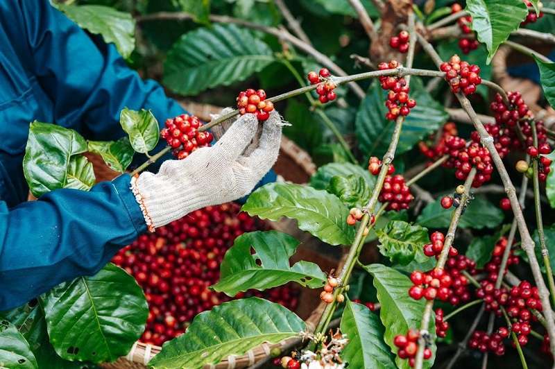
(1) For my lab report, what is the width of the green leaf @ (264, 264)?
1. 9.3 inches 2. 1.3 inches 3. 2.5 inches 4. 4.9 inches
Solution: 3.
